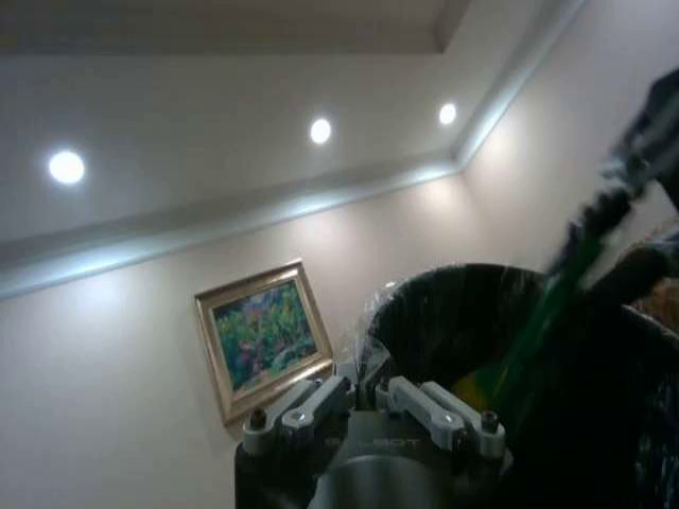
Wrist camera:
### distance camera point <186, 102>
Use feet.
6.3

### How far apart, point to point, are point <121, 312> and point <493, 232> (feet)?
11.3

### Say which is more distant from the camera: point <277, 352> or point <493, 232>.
point <493, 232>

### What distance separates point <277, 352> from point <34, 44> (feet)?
5.5

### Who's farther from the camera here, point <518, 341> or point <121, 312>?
point <121, 312>

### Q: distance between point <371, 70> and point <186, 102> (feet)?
4.2

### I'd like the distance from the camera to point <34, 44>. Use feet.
4.7

